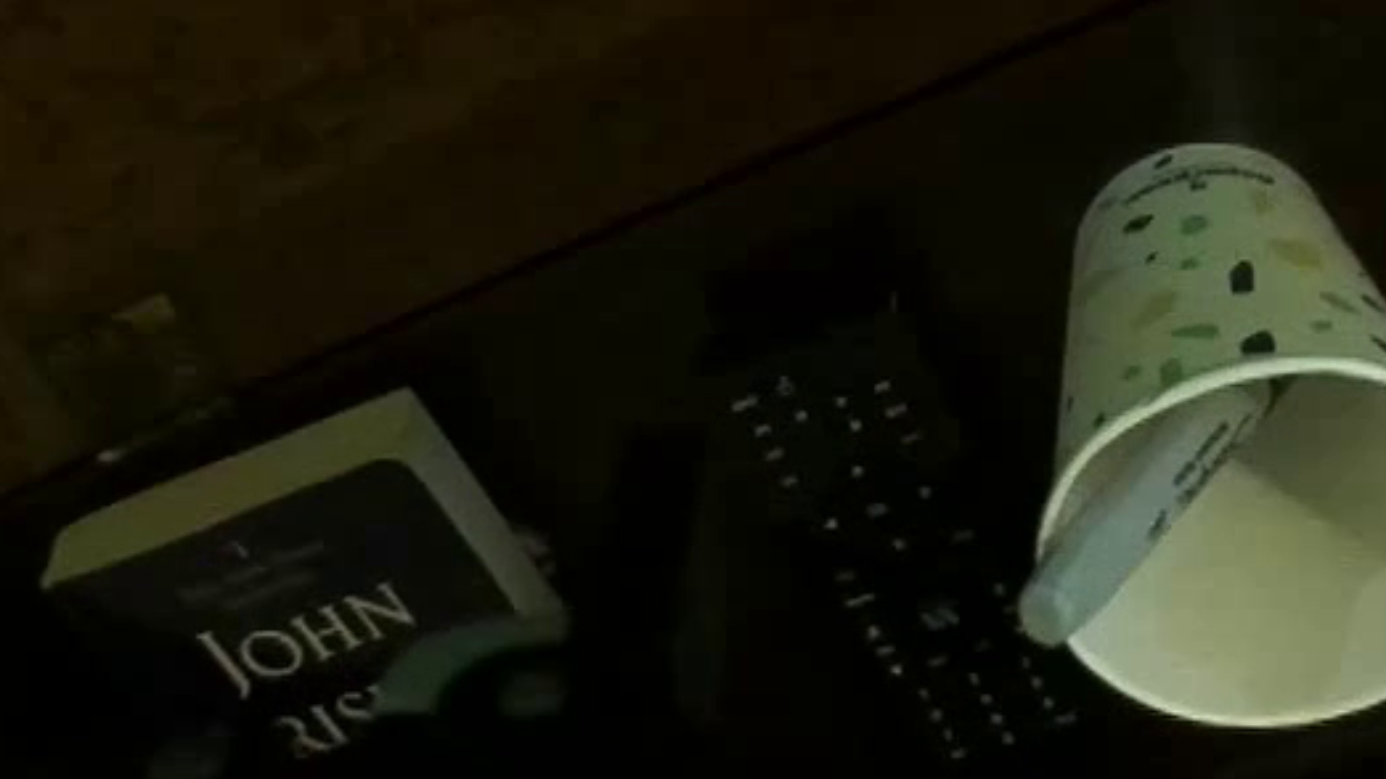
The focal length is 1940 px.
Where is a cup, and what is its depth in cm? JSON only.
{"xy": [1220, 292], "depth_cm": 37.2}
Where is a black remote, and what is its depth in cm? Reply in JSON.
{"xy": [889, 541], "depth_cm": 47.1}
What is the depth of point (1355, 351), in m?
0.347
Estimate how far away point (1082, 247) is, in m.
0.445
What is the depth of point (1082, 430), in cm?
36.3
